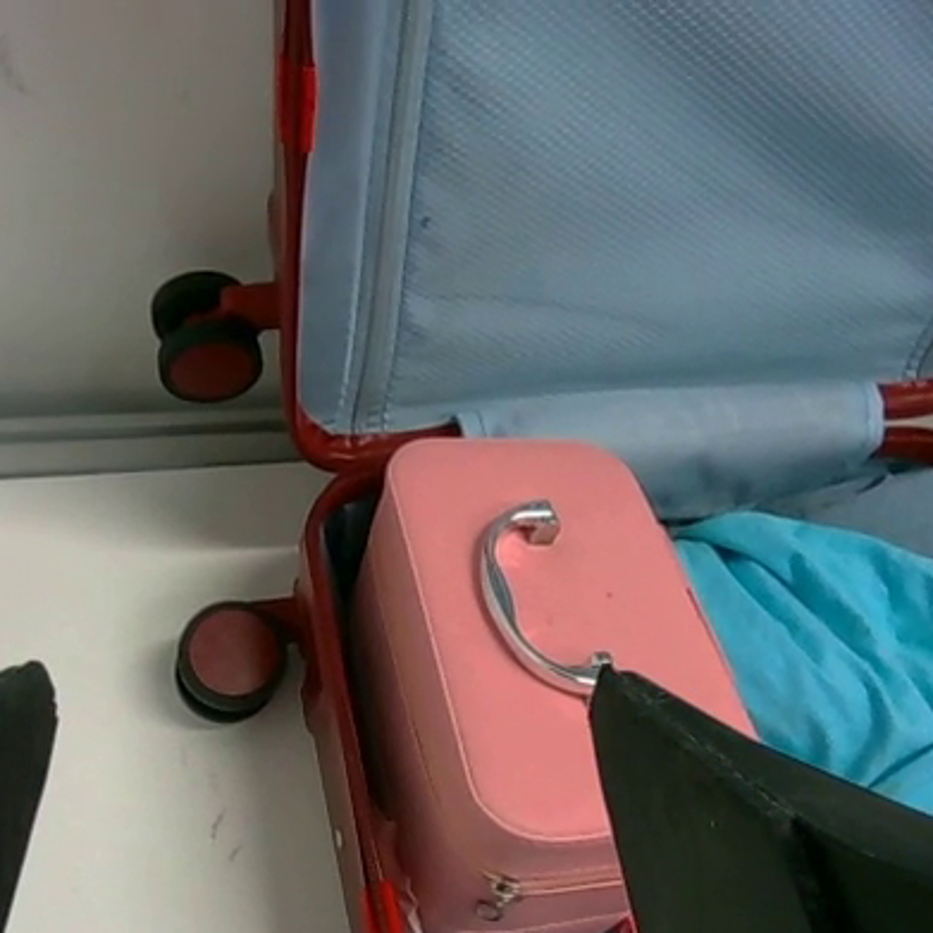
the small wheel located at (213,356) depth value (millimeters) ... 490
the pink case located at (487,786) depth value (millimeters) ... 326
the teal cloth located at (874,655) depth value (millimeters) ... 461
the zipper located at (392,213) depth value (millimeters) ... 380
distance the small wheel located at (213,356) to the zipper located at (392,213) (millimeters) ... 146
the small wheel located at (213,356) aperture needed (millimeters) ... 54
